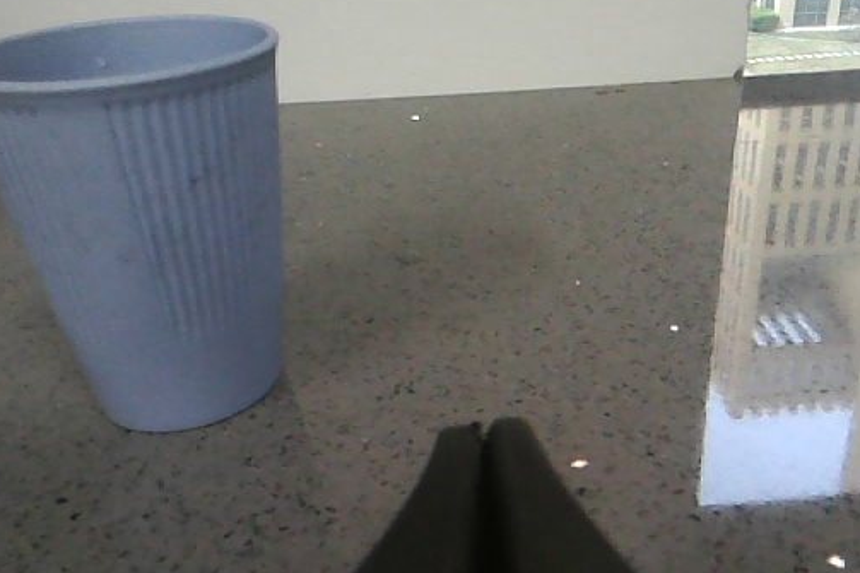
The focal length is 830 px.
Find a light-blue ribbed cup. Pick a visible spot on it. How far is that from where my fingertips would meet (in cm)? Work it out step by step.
Where the fingertips would meet: pixel (495, 485), depth ~ 11.7 cm
Light-blue ribbed cup: pixel (151, 216), depth ~ 20.8 cm
Forward = object depth - fingertip depth = 20.8 - 11.7 = 9.1 cm
Right of the fingertips ~ -8.4 cm
Down from the fingertips ~ -4.2 cm
Straight-line distance = sqrt(forward**2 + right**2 + down**2) = sqrt(9.1**2 + (-8.4)**2 + (-4.2)**2) = 13.1 cm
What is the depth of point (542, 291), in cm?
31.6
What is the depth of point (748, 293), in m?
0.31
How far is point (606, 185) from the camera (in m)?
0.41
